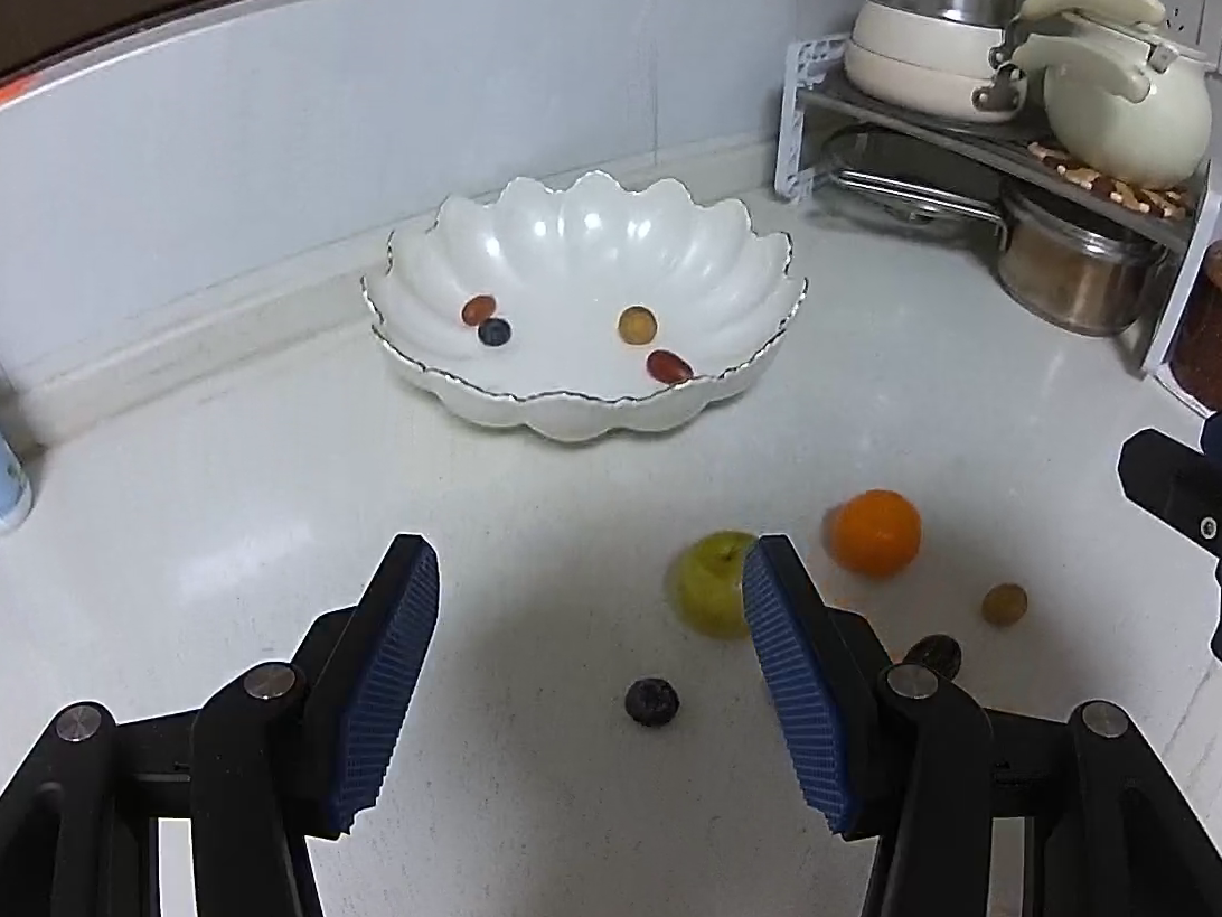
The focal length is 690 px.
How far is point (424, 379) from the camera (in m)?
0.367
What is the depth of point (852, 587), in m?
0.316
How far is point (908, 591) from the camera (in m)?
0.310
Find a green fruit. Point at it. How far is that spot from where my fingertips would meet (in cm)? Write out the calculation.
Where the fingertips would meet: at (589, 552), depth ≈ 13.1 cm
Green fruit: at (713, 585), depth ≈ 27.8 cm
Forward = object depth − fingertip depth = 27.8 − 13.1 = 14.7 cm
Right of the fingertips ≈ 5.2 cm
Down from the fingertips ≈ 5.5 cm
Straight-line distance = √(forward² + right² + down²) = √(14.7² + 5.2² + 5.5²) = 16.5 cm
